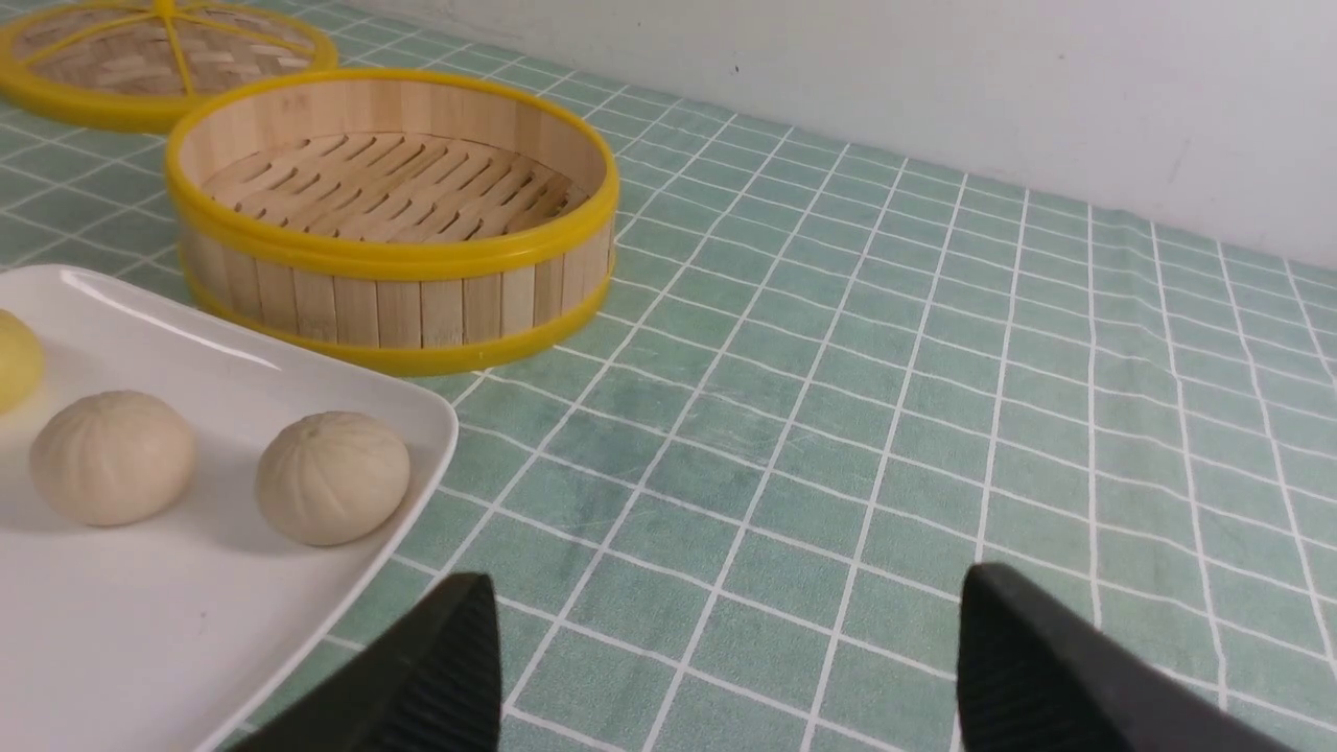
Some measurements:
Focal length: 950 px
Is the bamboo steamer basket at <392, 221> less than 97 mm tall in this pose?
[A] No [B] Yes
B
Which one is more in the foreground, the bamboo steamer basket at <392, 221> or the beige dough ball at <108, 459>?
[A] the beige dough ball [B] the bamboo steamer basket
A
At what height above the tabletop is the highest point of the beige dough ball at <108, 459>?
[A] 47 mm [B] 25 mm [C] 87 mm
A
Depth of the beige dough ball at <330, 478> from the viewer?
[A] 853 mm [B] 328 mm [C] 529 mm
B
